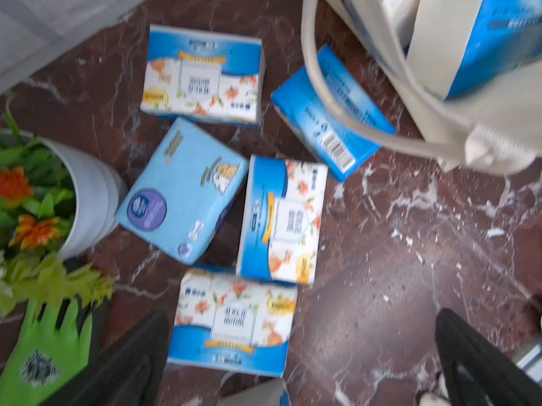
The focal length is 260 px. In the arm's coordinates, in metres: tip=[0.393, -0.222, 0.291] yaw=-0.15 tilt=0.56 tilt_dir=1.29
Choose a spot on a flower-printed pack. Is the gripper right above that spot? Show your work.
Flower-printed pack: pixel (279, 246)
Spot straight below the gripper: (291, 238)
Gap right in the picture ≈ -0.014 m
Gap up in the picture ≈ -0.008 m
Picture right, in the arm's axes = (cos(yaw), sin(yaw)) = (cos(-0.15), sin(-0.15)) = (0.989, -0.149)
Picture up, in the arm's axes = (-sin(yaw), cos(yaw)) = (0.149, 0.989)
Move = gap right * picture right + gap up * picture up = -0.014 * (0.989, -0.149) + (-0.008) * (0.149, 0.989) = (-0.015, -0.006) m
Target = tip + move = (0.393, -0.222) + (-0.015, -0.006) = (0.378, -0.228) m
Distance to move = sqrt((-0.015)^2 + (-0.006)^2) = 0.016 m
Lined up (within 0.02 m)? 0.016 < 0.02, so yes
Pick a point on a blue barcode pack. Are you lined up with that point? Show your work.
Blue barcode pack: pixel (334, 143)
Spot straight below the gripper: (291, 238)
Gap right in the picture ≈ 0.050 m
Gap up in the picture ≈ 0.103 m
Picture right, in the arm's axes = (cos(yaw), sin(yaw)) = (cos(-0.15), sin(-0.15)) = (0.989, -0.149)
Picture up, in the arm's axes = (-sin(yaw), cos(yaw)) = (0.149, 0.989)
Move = gap right * picture right + gap up * picture up = 0.050 * (0.989, -0.149) + 0.103 * (0.149, 0.989) = (0.065, 0.094) m
Target = tip + move = (0.393, -0.222) + (0.065, 0.094) = (0.458, -0.128) m
Distance to move = sqrt(0.065^2 + 0.094^2) = 0.114 m
Lined up (within 0.02 m)? 0.114 >= 0.02, so no
